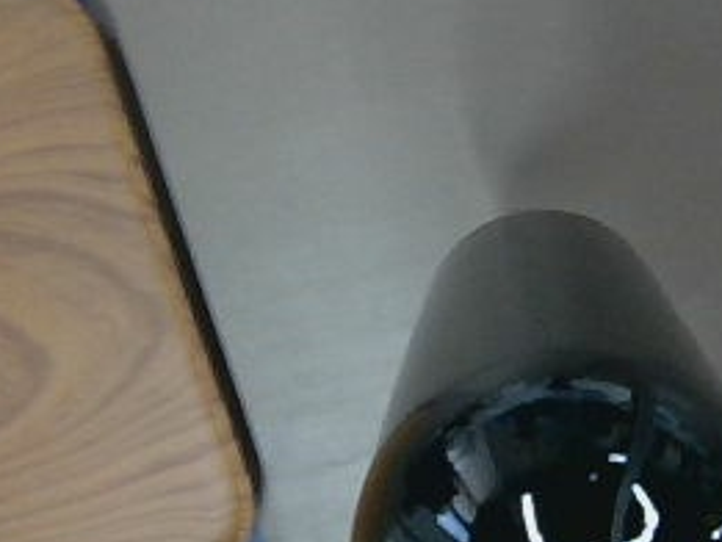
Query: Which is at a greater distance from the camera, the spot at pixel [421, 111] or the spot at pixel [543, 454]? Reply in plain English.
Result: Out of the spot at pixel [421, 111] and the spot at pixel [543, 454], the one further from the camera is the spot at pixel [421, 111].
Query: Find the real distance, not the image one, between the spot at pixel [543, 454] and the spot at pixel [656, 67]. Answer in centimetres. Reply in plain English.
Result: Measured in 3D, the distance from the spot at pixel [543, 454] to the spot at pixel [656, 67] is 27.2 cm.
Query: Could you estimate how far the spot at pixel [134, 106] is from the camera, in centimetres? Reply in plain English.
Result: The camera sees the spot at pixel [134, 106] at a depth of 44.9 cm.
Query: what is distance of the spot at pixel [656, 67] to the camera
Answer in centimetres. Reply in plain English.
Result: Measured from the camera, the spot at pixel [656, 67] is 42.1 cm away.
